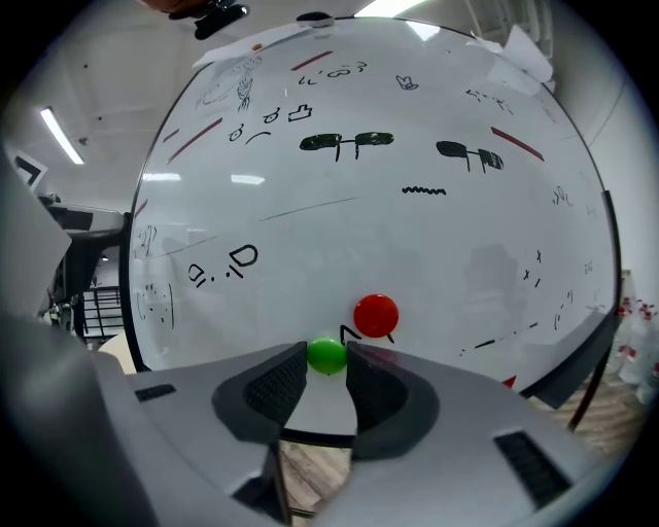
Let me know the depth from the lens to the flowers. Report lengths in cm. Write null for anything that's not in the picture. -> null
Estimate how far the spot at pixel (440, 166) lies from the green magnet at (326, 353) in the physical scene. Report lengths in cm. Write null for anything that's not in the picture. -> Around 17cm.
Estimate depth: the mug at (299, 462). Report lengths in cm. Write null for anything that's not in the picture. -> null
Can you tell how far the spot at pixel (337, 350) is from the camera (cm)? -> That's 10cm.
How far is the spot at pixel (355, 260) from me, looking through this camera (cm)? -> 11cm from the camera.
